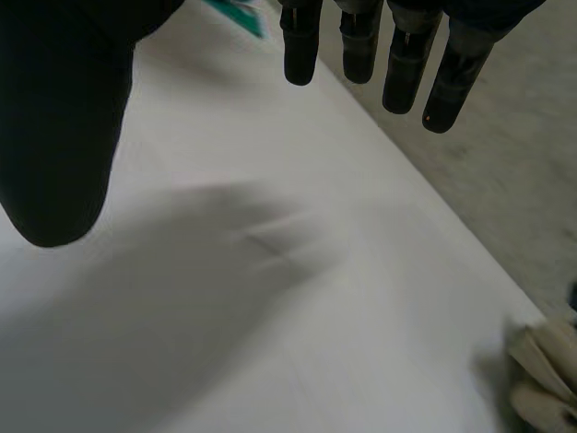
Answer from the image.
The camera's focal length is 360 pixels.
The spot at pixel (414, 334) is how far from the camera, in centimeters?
27.6 centimeters
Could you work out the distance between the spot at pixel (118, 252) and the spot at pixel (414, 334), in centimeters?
21.9 centimeters
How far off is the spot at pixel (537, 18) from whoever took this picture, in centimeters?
53.6 centimeters
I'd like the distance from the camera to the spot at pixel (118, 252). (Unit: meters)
0.161 meters
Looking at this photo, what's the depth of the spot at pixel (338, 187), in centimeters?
36.0 centimeters
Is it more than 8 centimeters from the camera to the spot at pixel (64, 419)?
yes
